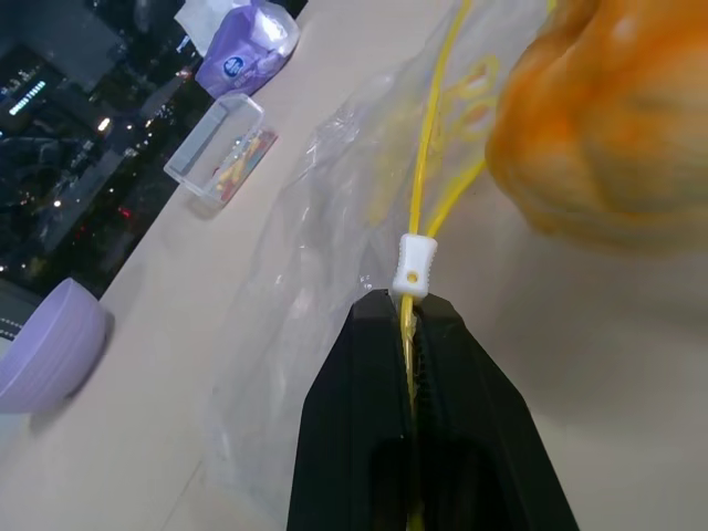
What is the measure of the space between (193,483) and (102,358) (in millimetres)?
248

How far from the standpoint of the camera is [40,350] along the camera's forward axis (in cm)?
34.6

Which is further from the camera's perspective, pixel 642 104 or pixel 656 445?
pixel 656 445

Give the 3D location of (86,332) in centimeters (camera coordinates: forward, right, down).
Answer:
(36.4, -22.8, 5.5)

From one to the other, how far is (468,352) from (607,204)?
0.040 meters

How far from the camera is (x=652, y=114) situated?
0.064 m

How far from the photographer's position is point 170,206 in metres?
0.511

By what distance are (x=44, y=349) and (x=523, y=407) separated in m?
0.398

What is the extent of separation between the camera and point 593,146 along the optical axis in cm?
7.4

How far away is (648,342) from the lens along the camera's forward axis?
110 mm

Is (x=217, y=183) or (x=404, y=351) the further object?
(x=217, y=183)

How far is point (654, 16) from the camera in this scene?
64 millimetres

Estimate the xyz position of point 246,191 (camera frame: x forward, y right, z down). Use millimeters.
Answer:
(382, -96, -67)

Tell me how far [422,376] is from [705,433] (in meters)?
0.074

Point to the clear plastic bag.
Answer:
(332, 220)

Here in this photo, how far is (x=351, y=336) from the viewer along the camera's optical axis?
0.243 feet

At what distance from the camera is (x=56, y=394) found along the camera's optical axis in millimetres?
364

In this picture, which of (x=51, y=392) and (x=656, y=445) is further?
(x=51, y=392)
